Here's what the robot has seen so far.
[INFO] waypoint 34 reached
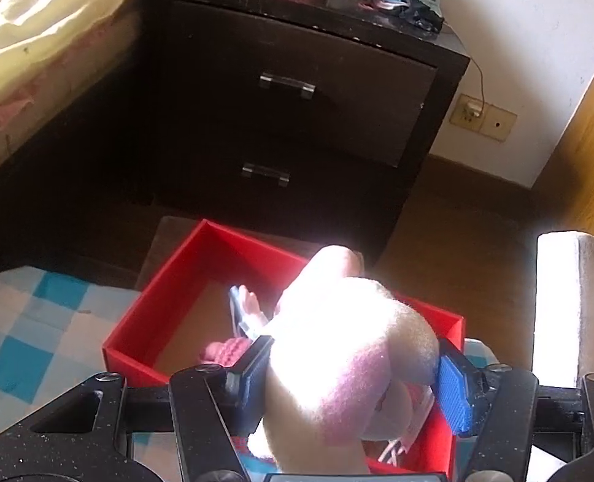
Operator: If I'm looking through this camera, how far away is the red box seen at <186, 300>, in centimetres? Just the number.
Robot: 44.9
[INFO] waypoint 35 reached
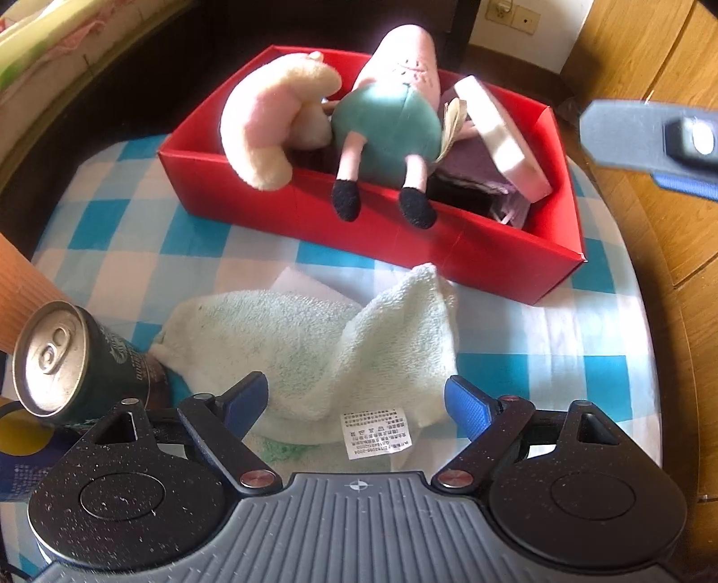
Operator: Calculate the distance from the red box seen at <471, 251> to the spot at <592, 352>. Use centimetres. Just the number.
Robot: 13.6
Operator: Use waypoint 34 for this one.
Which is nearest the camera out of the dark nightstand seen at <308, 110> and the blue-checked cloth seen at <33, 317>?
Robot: blue-checked cloth
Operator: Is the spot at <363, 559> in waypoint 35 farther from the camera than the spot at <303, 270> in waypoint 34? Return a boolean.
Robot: false
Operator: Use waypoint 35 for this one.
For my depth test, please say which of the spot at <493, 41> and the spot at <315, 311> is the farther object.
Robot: spot at <493, 41>
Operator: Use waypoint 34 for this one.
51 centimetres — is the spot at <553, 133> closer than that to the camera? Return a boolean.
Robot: false
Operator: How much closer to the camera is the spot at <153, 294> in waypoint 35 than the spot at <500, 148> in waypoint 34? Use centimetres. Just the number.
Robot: 95.0
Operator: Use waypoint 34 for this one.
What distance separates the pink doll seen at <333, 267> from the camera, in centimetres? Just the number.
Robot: 38.9
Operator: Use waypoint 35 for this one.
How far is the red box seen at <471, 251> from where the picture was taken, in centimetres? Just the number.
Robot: 19.1
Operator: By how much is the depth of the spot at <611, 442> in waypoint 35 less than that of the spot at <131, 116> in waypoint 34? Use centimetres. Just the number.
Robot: 72.7
